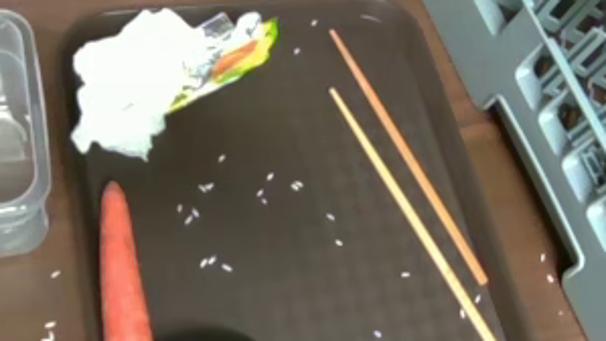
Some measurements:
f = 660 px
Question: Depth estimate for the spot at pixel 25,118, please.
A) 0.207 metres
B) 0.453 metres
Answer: B

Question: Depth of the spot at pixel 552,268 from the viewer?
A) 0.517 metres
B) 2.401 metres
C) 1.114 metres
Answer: A

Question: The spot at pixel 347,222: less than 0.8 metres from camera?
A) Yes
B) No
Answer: A

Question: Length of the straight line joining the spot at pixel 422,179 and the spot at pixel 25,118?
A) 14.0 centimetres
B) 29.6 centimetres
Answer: B

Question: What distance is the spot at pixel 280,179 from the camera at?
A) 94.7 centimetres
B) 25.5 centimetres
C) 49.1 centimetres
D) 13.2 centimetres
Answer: C

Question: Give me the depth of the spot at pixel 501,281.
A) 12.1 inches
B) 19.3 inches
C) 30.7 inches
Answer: B

